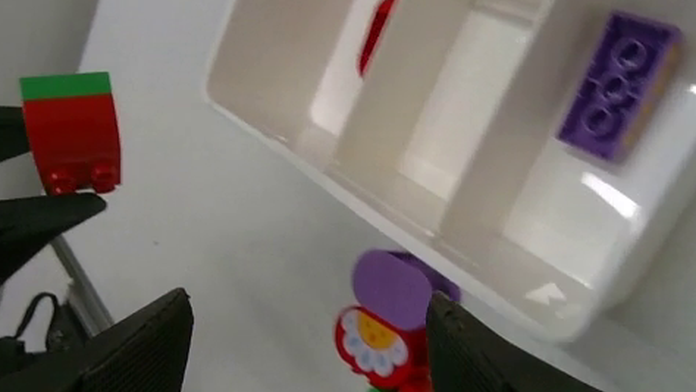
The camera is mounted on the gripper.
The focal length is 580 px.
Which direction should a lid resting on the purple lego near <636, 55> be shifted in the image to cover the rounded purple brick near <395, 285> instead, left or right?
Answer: Left.
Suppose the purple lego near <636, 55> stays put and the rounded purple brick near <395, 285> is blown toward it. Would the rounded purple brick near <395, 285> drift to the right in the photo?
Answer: Yes.
